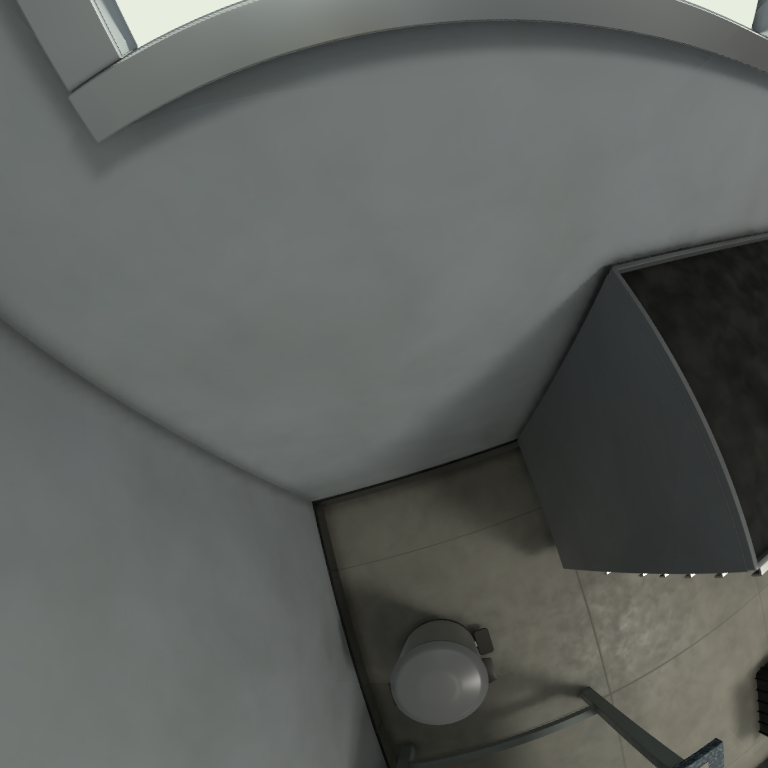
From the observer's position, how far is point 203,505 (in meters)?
0.596

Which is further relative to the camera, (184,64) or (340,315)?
(340,315)

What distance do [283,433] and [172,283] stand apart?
1.376 ft

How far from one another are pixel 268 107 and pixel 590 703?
1.559 metres

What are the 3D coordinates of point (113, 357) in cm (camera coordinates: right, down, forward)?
(-32.5, -3.2, 37.8)

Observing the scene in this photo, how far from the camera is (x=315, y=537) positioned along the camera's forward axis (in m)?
1.156

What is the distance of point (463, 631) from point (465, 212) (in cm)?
114.4

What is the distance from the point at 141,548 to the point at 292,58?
1.800ft

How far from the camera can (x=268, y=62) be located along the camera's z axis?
0.587 feet

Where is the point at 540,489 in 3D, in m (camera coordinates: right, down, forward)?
(0.488, 0.329, 1.089)

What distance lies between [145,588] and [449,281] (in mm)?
547

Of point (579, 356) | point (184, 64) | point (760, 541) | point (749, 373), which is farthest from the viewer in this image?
point (579, 356)

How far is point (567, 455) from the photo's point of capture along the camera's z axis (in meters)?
0.822

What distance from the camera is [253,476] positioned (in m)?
0.857

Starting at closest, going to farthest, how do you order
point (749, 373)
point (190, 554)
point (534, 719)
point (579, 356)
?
1. point (749, 373)
2. point (190, 554)
3. point (579, 356)
4. point (534, 719)

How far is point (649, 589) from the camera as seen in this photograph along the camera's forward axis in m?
1.009

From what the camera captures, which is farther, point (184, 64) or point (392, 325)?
point (392, 325)

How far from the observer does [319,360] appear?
1.686 feet

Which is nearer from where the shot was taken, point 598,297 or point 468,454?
point 598,297

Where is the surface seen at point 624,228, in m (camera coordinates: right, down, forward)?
(0.323, -0.209, 0.412)

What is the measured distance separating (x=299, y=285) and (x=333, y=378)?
209 millimetres

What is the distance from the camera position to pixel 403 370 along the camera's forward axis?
1.977ft

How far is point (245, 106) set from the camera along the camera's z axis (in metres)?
0.203
